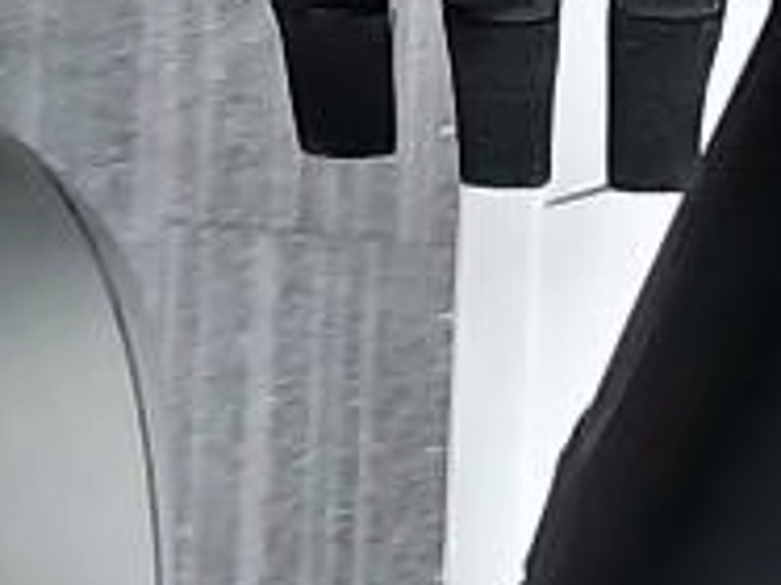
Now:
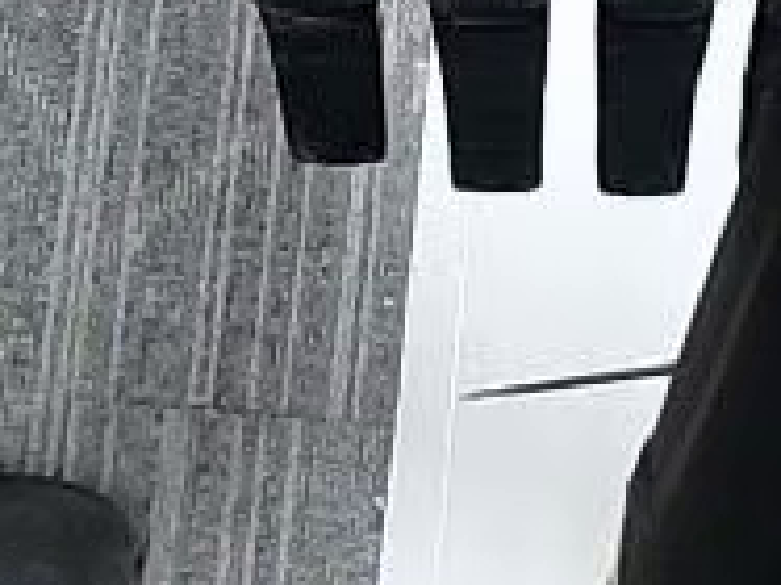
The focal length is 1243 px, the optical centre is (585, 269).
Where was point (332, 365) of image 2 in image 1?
[401, 196]
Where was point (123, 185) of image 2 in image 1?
[201, 19]
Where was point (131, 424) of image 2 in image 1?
[218, 245]
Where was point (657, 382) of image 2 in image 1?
out of view
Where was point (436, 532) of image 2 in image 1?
[526, 331]
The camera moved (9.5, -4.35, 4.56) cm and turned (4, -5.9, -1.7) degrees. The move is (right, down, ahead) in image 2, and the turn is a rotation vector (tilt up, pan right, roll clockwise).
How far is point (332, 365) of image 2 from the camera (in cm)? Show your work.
In image 1: (401, 196)
Lens distortion: small
With the camera's turn undone = (401, 196) rotated by (-4, 5.9, 1.7) degrees = (531, 280)
Parallax in x = 531 - 332 = 199 px
Pixels from centre = 531 - 585 = -54 px
Depth = (focal length × move right - pixels from centre × move ahead) / parallax = (1243 × 9.5 - (-54) × 4.56) / 199 = (11808.5 - (-246.24)) / 199 = 12054.74 / 199 = 60.6 cm
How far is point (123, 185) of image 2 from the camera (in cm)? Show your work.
In image 1: (201, 19)
Lens distortion: small
With the camera's turn undone = (201, 19) rotated by (-4, 5.9, 1.7) degrees = (347, 104)
Parallax in x = 347 - 123 = 224 px
Pixels from centre = 347 - 585 = -238 px
Depth = (focal length × move right - pixels from centre × move ahead) / parallax = (1243 × 9.5 - (-238) × 4.56) / 224 = (11808.5 - (-1085.28)) / 224 = 12893.78 / 224 = 57.6 cm
